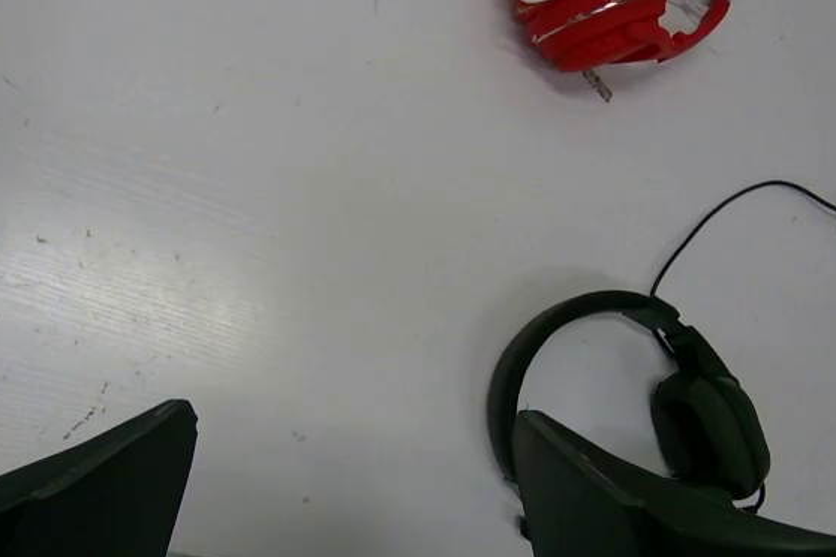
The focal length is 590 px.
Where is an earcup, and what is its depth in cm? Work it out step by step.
Position in the image: (709, 431)
Edges: (690, 375), (729, 492)
Apparent size = sqrt((729 - 690)^2 + (492 - 375)^2) = 123 px
Actual size: about 8.0 cm
Depth = focal length * actual size / apparent size = 590 * 8.0 / 123 = 38.4 cm
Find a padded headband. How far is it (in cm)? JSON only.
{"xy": [649, 312], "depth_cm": 40.3}
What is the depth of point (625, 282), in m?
0.44
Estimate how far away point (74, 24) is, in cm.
34.6
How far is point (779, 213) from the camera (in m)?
0.48
